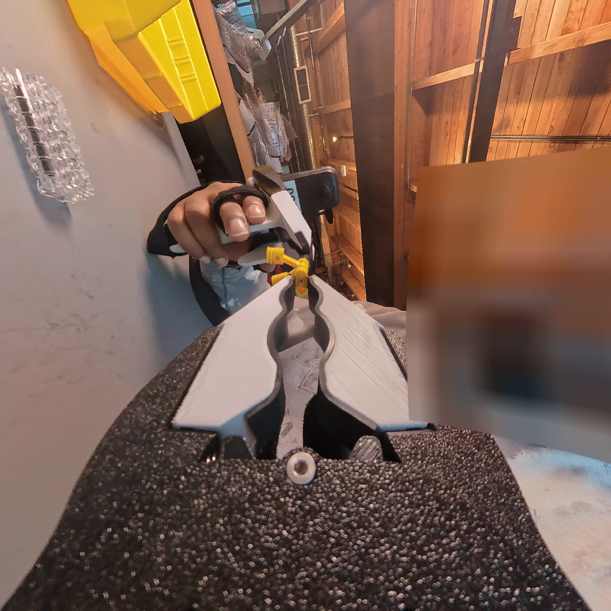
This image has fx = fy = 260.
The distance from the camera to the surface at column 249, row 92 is 66 centimetres.
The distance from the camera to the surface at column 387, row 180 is 392 centimetres.
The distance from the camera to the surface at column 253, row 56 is 61 centimetres.
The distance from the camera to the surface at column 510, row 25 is 201 centimetres.
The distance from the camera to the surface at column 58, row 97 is 16 centimetres.
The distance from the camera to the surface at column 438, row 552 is 4 centimetres.
